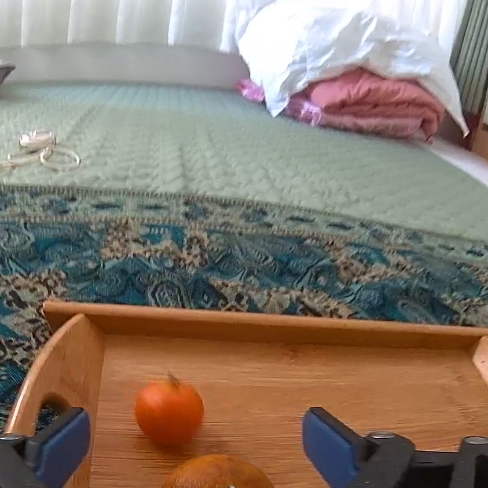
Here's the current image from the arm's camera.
1. 2 centimetres: is the tangerine at <168, 411> wider than that?
yes
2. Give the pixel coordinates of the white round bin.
I can't spot any white round bin.
3. what depth is the tray at <260, 323> at
(Unit: cm)
Roughly 29.3 centimetres from the viewpoint.
